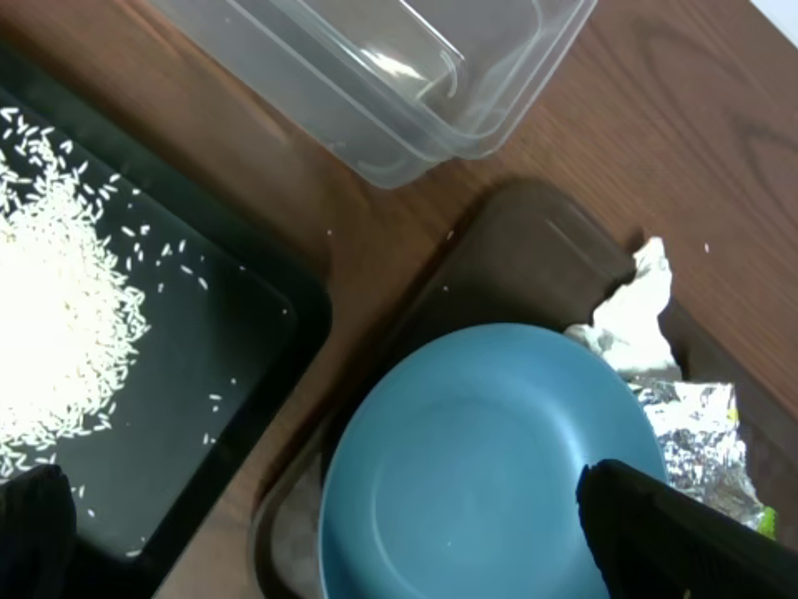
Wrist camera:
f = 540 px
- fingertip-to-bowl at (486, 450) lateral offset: right by 96 mm
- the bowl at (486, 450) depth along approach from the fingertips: 176 mm
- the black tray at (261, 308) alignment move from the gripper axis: left by 33 mm, down by 61 mm
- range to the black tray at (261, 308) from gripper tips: 204 mm
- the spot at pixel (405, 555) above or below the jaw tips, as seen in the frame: below
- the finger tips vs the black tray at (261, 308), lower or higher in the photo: lower
